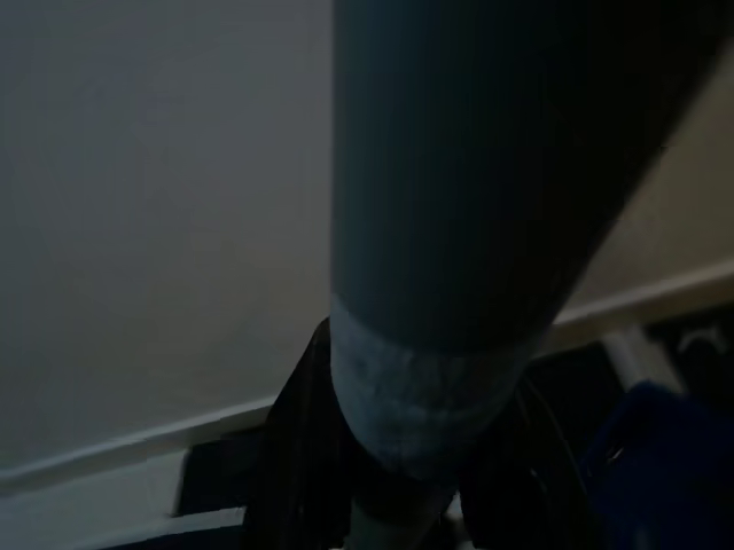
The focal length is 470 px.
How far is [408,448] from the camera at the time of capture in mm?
64

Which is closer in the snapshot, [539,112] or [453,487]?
[539,112]

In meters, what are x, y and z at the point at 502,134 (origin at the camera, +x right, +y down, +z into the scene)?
(0.011, -0.012, 0.040)

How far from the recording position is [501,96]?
38 millimetres

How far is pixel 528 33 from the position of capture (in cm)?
3.7

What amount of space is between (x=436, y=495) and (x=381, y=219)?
0.049m

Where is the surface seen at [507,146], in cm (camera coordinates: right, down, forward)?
(1.2, -1.1, 4.0)

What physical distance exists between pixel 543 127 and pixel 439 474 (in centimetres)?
5.3

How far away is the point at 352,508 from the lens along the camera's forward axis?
7.3cm

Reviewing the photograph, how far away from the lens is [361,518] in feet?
0.249

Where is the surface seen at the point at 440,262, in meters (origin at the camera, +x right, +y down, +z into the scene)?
(0.008, -0.001, 0.051)

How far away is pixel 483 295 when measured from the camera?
0.053 m

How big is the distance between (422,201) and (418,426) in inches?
1.24

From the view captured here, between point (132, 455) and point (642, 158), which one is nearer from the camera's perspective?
point (642, 158)

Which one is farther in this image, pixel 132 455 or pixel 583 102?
pixel 132 455

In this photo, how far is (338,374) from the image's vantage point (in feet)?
0.216

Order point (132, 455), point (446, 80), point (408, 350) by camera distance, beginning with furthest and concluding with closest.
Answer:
point (132, 455)
point (408, 350)
point (446, 80)

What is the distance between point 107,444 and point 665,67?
3.061 ft

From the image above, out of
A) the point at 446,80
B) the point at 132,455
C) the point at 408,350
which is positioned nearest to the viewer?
the point at 446,80

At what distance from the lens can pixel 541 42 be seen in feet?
0.121

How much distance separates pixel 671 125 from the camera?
75 mm
